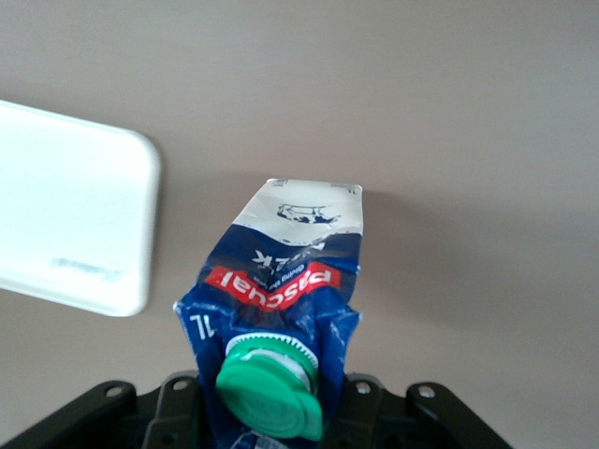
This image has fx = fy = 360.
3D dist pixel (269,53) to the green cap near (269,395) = 30.7 centimeters.
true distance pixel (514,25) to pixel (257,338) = 34.3 centimeters.
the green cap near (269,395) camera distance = 11.1 centimeters.
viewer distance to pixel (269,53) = 33.3 centimeters.
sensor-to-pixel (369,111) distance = 33.9 centimeters.
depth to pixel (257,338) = 11.7 centimeters.
